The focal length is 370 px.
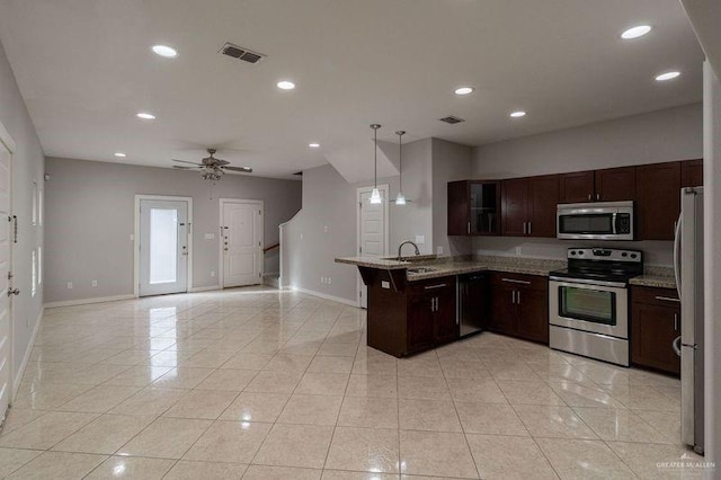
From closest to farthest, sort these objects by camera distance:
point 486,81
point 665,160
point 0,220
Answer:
point 0,220 → point 486,81 → point 665,160

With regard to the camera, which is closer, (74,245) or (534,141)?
(534,141)

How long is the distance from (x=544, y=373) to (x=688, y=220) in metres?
1.91

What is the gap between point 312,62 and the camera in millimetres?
2926

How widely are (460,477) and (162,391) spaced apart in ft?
8.49

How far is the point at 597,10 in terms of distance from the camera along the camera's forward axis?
2252mm

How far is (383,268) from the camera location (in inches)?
155

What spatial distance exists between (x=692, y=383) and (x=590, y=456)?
0.86 meters

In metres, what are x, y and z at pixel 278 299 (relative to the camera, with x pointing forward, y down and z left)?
(7.50, 1.21, 1.67)

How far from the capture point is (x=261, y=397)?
3.12 metres

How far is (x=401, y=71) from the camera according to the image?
3.10 m

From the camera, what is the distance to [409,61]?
2910 mm

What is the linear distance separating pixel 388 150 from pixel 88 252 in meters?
6.02

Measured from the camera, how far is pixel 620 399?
10.0ft

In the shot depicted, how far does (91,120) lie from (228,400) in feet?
12.4

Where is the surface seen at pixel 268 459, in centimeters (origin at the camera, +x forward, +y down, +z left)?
(228, 137, 57)

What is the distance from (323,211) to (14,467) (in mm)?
5764

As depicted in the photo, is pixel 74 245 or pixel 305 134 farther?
pixel 74 245

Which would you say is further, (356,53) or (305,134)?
(305,134)

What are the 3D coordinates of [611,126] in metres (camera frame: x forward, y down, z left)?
(4.40, -1.36, -3.01)

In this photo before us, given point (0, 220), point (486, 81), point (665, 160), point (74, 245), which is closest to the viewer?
point (0, 220)

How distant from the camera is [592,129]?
4.54 meters

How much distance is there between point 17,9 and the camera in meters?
2.22
